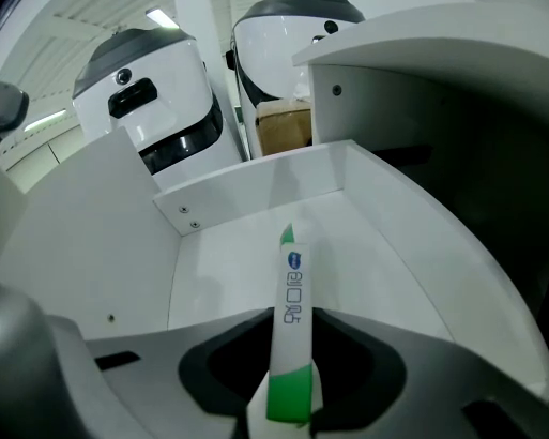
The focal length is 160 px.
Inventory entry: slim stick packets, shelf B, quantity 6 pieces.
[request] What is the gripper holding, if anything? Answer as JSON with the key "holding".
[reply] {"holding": "a slim white and green packet"}
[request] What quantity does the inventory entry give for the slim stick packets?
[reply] The entry gives a quantity of 6 pieces.
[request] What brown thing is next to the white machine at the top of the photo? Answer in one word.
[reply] Box
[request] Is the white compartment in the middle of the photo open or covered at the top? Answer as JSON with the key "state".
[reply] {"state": "open"}
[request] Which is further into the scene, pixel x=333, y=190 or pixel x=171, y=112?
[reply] pixel x=171, y=112
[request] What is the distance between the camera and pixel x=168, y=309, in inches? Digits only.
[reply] 7.3
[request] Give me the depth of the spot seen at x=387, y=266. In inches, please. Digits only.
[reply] 6.6
